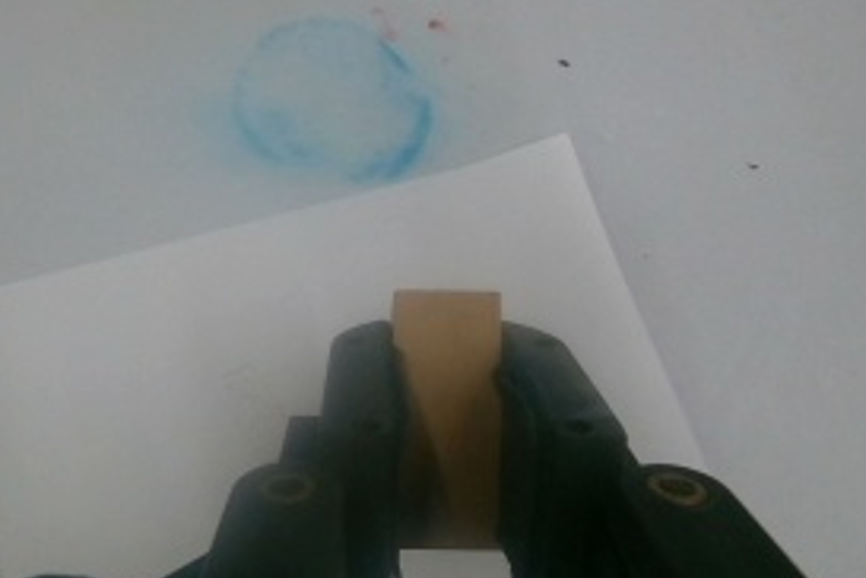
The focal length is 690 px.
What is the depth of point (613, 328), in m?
0.164
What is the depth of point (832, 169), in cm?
18.4
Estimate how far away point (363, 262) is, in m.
0.160
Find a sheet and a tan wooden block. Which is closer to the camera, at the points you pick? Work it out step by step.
Sheet: at (172, 376), depth ≈ 14.8 cm
Tan wooden block: at (445, 398), depth ≈ 9.9 cm
Comparison: 9.9 < 14.8
Closer to the camera: tan wooden block
